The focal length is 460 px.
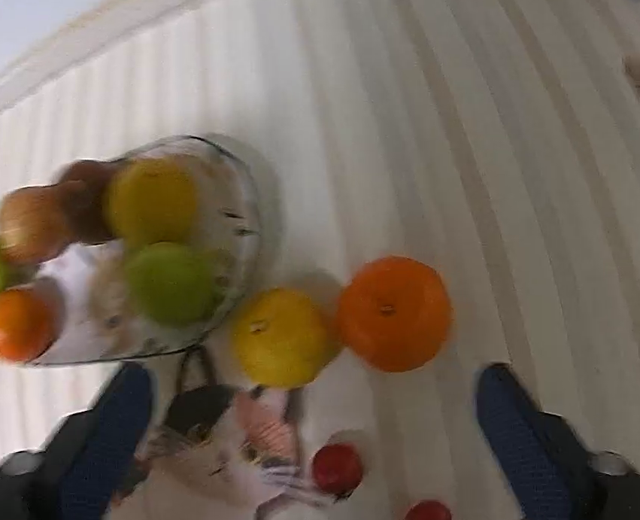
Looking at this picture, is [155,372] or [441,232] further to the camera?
[155,372]

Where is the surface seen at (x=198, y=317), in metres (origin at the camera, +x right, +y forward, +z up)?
(-0.075, 0.281, -0.036)

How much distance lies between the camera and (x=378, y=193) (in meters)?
0.301

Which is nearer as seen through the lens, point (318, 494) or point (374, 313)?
point (374, 313)

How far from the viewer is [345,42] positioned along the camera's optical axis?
1.111 feet

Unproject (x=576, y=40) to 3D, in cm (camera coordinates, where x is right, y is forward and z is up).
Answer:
(19.6, 28.5, 16.4)

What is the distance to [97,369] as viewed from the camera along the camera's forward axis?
33.1 centimetres

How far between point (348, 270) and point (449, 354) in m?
0.082

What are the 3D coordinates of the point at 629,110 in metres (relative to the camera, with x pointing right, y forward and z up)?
(0.219, 0.263, 0.102)

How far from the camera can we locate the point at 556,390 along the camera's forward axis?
0.790ft

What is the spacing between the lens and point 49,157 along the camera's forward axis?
1.336 ft

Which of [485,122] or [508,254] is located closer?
[508,254]

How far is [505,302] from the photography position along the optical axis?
0.262 m

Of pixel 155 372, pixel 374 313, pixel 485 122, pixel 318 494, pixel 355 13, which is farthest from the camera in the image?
pixel 355 13

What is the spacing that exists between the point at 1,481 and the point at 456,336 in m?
0.246

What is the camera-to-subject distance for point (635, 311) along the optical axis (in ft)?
0.774

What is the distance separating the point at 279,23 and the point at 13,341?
34.0 centimetres

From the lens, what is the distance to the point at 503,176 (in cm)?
28.0

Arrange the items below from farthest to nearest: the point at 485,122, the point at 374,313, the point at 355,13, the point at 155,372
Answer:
the point at 355,13, the point at 155,372, the point at 485,122, the point at 374,313

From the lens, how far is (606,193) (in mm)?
257

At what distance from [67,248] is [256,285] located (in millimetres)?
181

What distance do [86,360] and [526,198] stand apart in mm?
321

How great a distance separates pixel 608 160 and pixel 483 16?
5.86 inches
